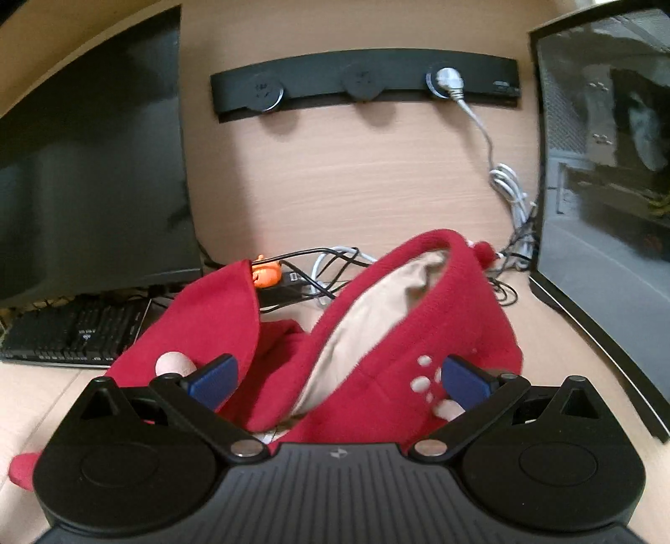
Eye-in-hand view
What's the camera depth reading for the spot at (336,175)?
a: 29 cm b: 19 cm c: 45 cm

c

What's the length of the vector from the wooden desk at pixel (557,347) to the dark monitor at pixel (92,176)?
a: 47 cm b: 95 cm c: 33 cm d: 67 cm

d

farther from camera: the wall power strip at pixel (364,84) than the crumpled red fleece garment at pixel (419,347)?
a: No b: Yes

b

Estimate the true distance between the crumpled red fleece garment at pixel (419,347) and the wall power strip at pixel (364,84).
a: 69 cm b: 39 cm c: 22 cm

b

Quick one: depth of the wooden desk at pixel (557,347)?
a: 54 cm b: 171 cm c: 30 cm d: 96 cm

c

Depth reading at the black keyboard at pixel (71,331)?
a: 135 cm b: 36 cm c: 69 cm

b

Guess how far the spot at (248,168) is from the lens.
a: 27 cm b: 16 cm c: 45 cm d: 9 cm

c

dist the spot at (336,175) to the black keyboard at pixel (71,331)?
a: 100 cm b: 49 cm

b

